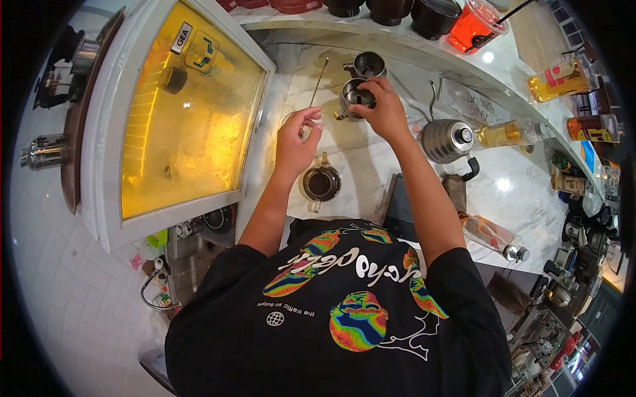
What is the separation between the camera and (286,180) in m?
0.378

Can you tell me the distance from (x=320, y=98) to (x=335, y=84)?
0.063m

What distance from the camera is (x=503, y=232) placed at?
0.407 meters

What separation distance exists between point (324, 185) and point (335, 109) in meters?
0.228

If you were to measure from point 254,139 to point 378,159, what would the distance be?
0.371m

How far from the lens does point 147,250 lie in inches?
25.54

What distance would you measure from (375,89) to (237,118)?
0.335m

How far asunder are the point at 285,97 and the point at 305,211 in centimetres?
35.9

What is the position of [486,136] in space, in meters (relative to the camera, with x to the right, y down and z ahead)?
(0.521, -0.221, 0.463)

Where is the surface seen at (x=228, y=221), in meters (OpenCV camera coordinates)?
(-0.314, 0.050, 0.625)

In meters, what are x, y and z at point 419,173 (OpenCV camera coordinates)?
(0.173, -0.058, 0.333)

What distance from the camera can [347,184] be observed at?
0.580 metres

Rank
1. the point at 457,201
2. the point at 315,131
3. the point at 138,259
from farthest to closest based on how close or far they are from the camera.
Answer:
the point at 138,259 > the point at 457,201 > the point at 315,131

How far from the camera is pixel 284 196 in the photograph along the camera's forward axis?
1.282 ft

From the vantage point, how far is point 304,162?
0.376 m

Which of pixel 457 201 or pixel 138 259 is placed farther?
pixel 138 259

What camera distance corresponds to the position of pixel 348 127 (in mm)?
548

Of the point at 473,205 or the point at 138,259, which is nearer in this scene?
the point at 473,205

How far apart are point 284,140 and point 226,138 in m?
0.180

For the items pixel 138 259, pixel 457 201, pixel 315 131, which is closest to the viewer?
pixel 315 131

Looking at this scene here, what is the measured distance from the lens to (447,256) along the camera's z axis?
11.69 inches

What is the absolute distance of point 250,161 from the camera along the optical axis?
1.928ft

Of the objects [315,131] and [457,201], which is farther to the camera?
[457,201]
